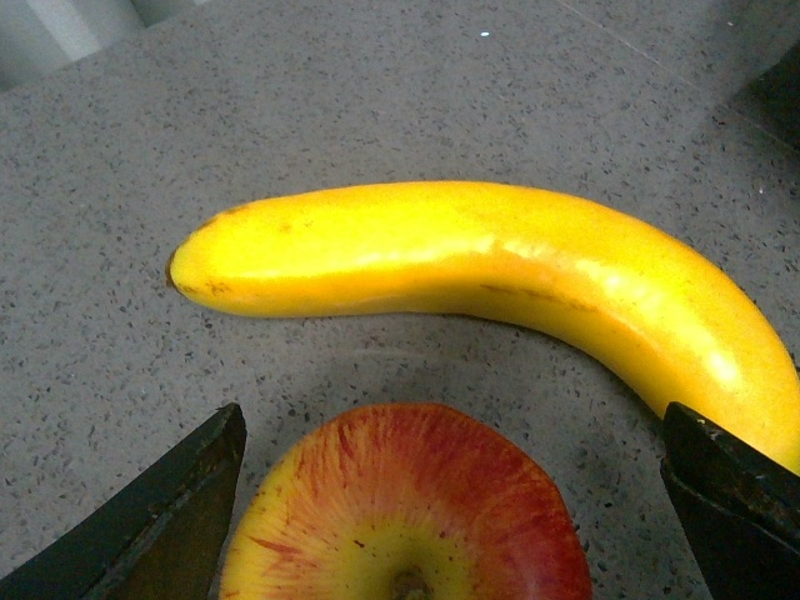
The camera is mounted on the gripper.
**Question:** how far is the apple at pixel (413, 514) away from the gripper tips
Tell me briefly.
**Answer:** My estimate: 0.9 in.

